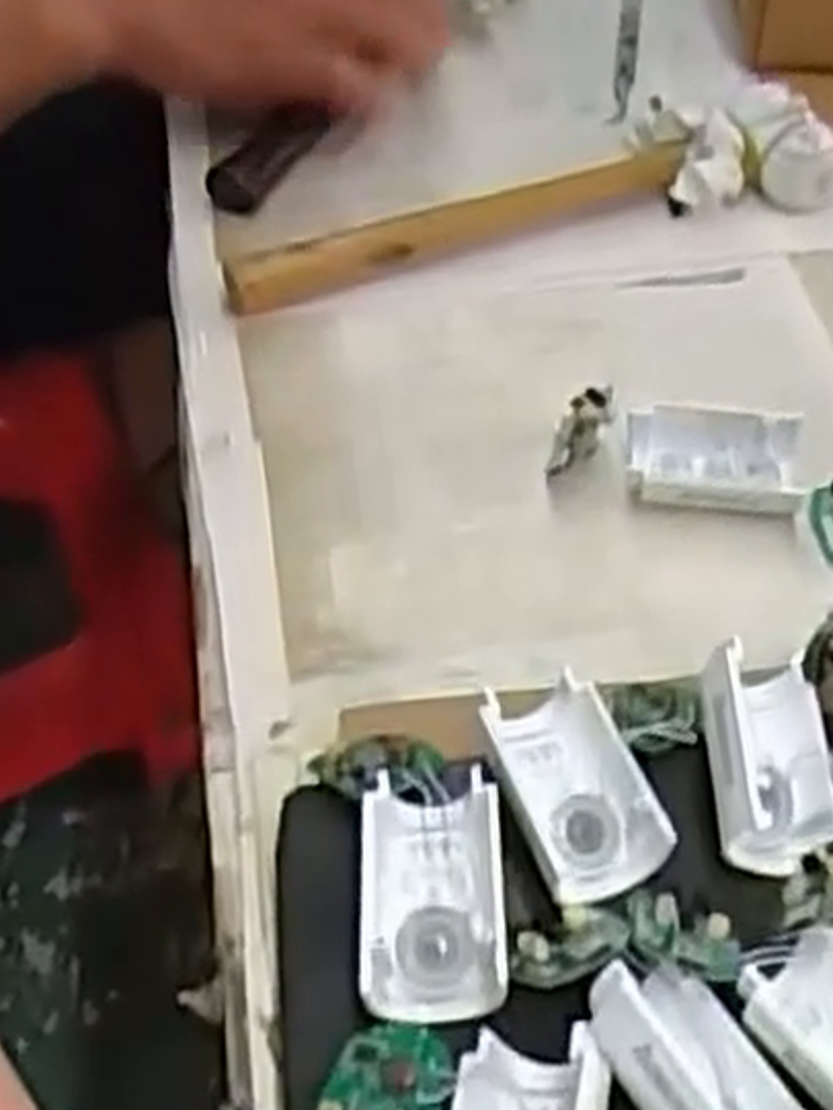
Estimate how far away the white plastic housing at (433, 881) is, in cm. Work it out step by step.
Edges: (472, 768), (472, 1023)
Real size ≈ 6.4 cm
Size in the image = 1023 - 768 = 255 px
Focal length ≈ 1510 px
Depth = focal length · real size / size in the image = 1510 · 6.4 / 255 = 37.9 cm
